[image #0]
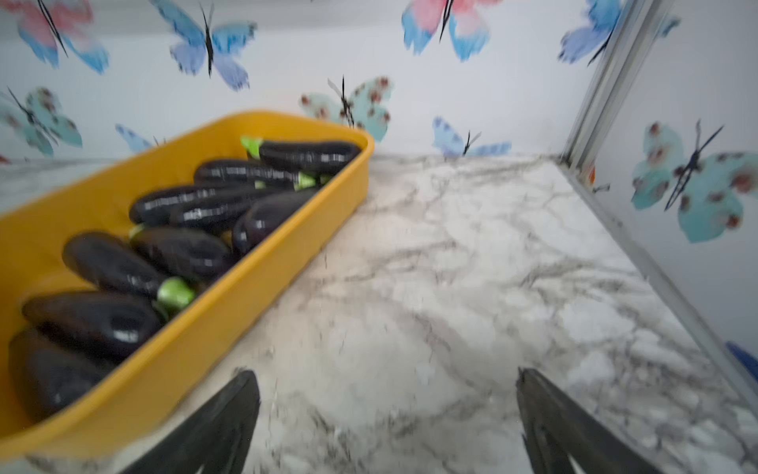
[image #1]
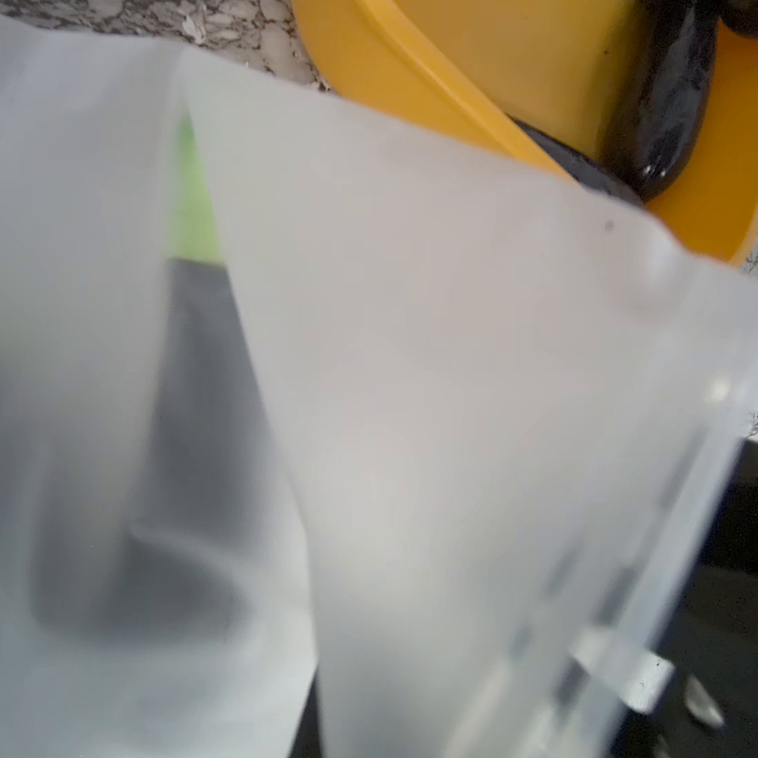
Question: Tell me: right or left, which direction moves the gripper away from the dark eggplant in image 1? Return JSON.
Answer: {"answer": "left"}

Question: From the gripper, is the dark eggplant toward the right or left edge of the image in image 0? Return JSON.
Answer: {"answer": "left"}

